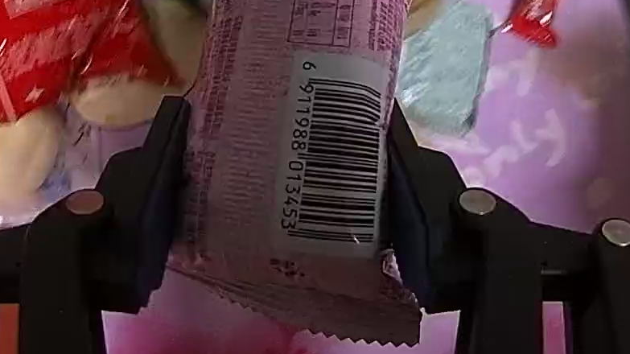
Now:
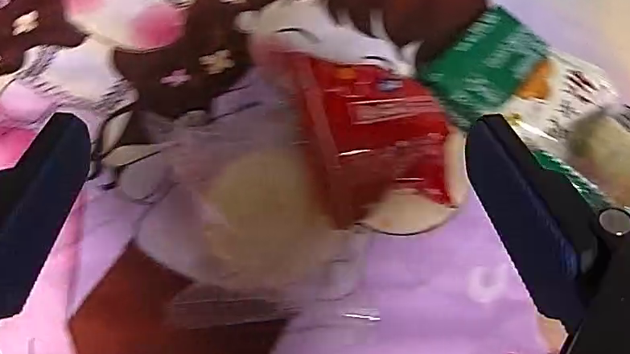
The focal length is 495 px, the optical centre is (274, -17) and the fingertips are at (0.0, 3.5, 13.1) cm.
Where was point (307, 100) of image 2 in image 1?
out of view
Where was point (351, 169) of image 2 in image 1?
[7, 63]
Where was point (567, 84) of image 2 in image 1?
out of view
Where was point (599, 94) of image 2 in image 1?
out of view
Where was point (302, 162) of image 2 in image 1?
out of view
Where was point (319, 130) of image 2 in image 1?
out of view
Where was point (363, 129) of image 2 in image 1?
[19, 22]
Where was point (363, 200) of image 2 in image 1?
[24, 90]
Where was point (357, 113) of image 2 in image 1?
[12, 7]
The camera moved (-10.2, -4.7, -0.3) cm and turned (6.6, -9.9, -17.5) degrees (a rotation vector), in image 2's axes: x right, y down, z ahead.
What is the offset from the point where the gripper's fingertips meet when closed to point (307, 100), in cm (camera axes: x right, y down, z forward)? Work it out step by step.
Same point in image 1: out of view, so can't triangulate
Depth ≈ 18.6 cm
Right of the camera = (x - centre x) · depth / focal length = (307 - 274) · 18.6 / 495 = 1.2 cm
Down from the camera = (y - centre y) · depth / focal length = (100 - (-17)) · 18.6 / 495 = 4.4 cm
From the fingertips = (right, down, depth) - fingertips = (1.2, 4.4, 18.6) - (0.0, 3.5, 13.1) = (1.2, 0.9, 5.5) cm
Between the fingers? no
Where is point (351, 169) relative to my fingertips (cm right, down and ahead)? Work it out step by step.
Same point in image 1: (7, 63)
Lens distortion: too large to triangulate
Depth ≈ 17.2 cm
Right of the camera ≈ 2.8 cm
Down from the camera ≈ 6.8 cm
From the fingertips = (right, down, depth) - fingertips = (2.8, 6.8, 17.2) - (0.0, 3.5, 13.1) = (2.8, 3.3, 4.1) cm
Between the fingers? no
